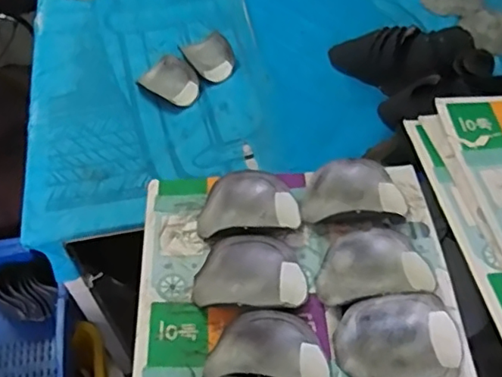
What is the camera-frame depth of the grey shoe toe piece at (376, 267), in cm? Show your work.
Edge pixels: (315, 285), (431, 268)
True span parallel to the image plane ≈ 14.6 cm
Span in the image = √((431 - 315)² + (285 - 268)²) = 117 px
Focal length ≈ 560 px
Distance from the camera = focal length × true span / span in the image = 560 × 14.6 / 117 = 69.9 cm
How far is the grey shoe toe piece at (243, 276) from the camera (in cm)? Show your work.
Edge pixels: (192, 286), (308, 287)
True span parallel to the image plane ≈ 14.7 cm
Span in the image = √((308 - 192)² + (287 - 286)²) = 116 px
Distance from the camera = focal length × true span / span in the image = 560 × 14.7 / 116 = 71.0 cm
